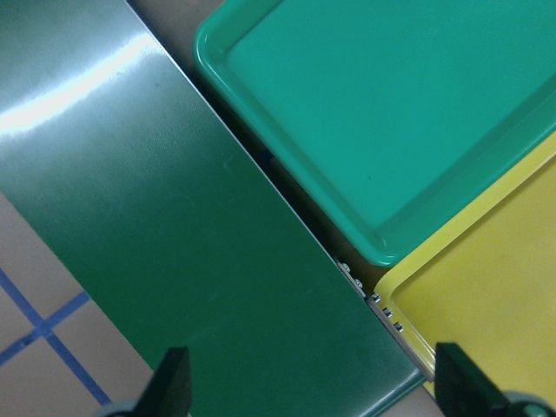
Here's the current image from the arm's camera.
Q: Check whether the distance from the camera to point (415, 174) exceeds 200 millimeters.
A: Yes.
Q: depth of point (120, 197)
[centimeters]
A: I'd say 27.9 centimeters.
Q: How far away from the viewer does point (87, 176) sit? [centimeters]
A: Close to 27.8 centimeters.
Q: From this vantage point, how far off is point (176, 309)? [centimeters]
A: 28.5 centimeters.
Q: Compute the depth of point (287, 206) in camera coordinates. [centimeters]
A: Looks like 27.8 centimeters.
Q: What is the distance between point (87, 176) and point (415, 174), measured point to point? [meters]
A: Around 0.259 meters.
